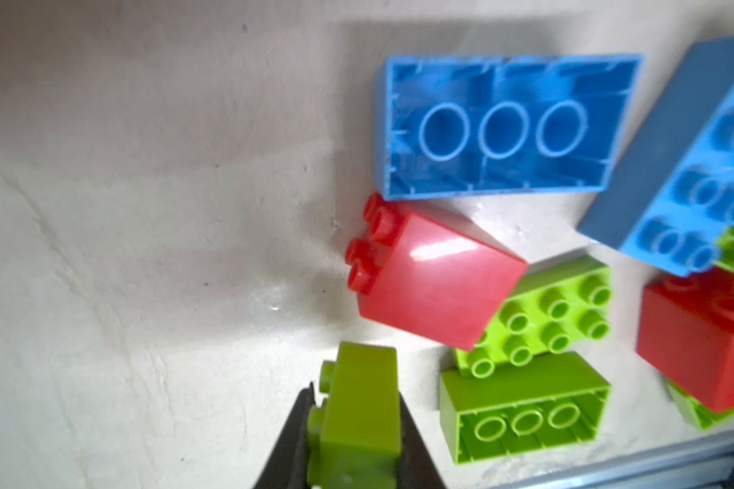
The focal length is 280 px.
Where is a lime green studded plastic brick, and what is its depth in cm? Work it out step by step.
Position in the image: (535, 406)
Endpoints: (519, 368), (533, 450)
Span in the image = √((533 − 519)² + (450 − 368)²) = 83 px
True span ≈ 3.6 cm
Distance = focal length × true span ÷ span in the image = 280 × 3.6 ÷ 83 = 12.1 cm
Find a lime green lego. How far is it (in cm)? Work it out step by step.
Position in the image: (354, 427)
Endpoints: (307, 425), (400, 425)
Span in the image = 400 − 307 = 93 px
True span ≈ 2.4 cm
Distance = focal length × true span ÷ span in the image = 280 × 2.4 ÷ 93 = 7.2 cm
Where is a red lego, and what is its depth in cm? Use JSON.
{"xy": [433, 279], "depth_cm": 8.0}
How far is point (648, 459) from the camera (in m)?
0.177
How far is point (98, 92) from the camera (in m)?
0.082
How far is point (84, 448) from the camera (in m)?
0.134
